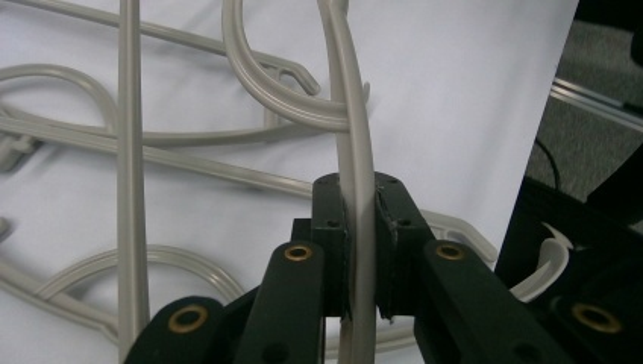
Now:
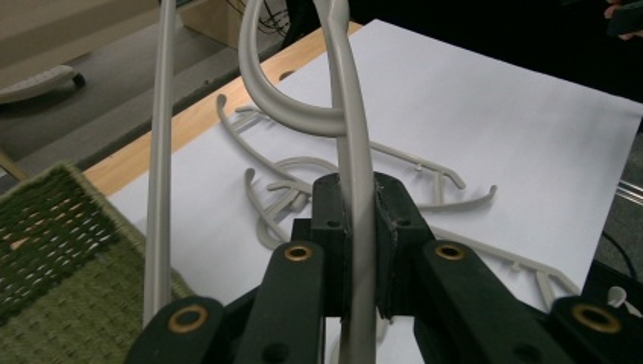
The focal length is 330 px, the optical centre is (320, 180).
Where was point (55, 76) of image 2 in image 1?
out of view
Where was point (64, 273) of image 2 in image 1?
out of view
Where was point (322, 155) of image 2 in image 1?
[79, 62]
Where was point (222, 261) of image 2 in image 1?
out of view
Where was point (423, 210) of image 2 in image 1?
[245, 141]
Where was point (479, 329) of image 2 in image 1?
on the gripper
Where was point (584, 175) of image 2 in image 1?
[512, 55]
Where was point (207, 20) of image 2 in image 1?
out of view
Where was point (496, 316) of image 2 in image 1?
on the gripper
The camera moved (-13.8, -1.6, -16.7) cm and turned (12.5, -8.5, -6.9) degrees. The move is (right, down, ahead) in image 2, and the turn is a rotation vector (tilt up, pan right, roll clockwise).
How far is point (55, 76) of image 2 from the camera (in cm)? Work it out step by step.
In image 1: out of view, so can't triangulate
Depth ≈ 147.8 cm
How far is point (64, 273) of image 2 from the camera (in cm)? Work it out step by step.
In image 1: out of view, so can't triangulate
Depth ≈ 34.1 cm
